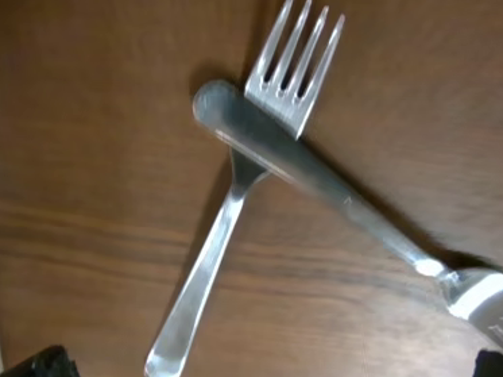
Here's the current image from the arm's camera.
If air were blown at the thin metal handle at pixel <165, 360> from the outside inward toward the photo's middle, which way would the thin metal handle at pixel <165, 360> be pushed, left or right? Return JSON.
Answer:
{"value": "right"}
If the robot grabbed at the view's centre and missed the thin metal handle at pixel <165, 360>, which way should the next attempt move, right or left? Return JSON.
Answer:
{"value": "left"}
